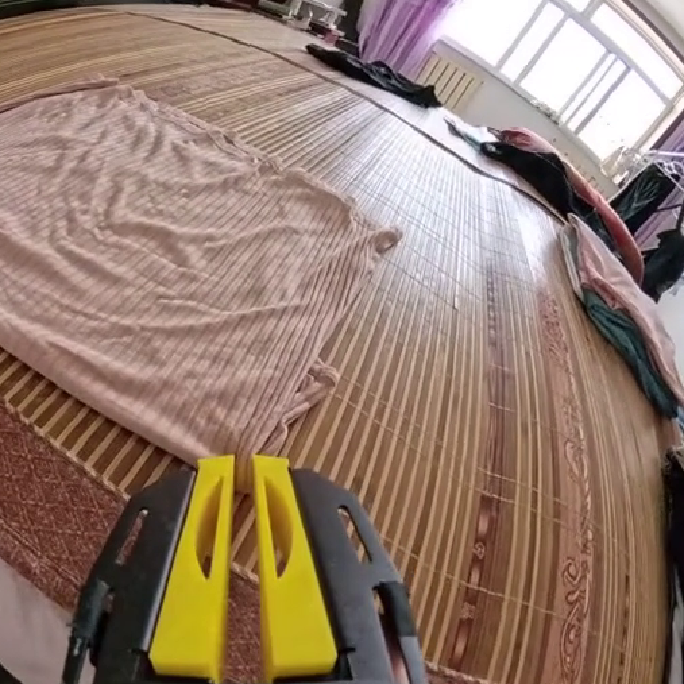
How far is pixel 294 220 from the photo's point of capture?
1.290 ft

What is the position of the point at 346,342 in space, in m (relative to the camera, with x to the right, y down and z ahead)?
(0.004, 0.000, 0.323)

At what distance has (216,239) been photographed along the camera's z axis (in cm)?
32.2

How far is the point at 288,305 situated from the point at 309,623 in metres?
0.268

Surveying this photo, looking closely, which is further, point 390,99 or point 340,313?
point 390,99

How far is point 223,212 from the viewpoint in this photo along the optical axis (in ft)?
1.149

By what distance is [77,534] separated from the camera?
0.141 meters

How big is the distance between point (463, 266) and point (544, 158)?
866 millimetres

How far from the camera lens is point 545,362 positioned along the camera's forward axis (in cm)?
44.5

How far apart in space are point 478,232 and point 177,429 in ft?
2.021

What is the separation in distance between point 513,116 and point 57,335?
444.9cm

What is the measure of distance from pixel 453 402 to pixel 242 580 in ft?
0.810

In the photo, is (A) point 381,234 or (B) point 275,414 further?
(A) point 381,234

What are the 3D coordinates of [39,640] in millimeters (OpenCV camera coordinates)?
(-150, 151, 111)

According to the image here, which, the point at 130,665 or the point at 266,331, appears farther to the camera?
the point at 266,331

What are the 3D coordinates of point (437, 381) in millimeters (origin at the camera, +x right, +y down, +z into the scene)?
(90, 34, 353)

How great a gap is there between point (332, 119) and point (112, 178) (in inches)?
19.89

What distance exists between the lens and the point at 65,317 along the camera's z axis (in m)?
0.207

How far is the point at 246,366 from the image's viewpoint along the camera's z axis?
253 millimetres

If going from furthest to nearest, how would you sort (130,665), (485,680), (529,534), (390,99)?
(390,99), (529,534), (485,680), (130,665)

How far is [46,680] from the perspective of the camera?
106mm

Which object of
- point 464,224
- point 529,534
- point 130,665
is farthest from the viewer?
point 464,224

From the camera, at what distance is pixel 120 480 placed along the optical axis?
171 millimetres
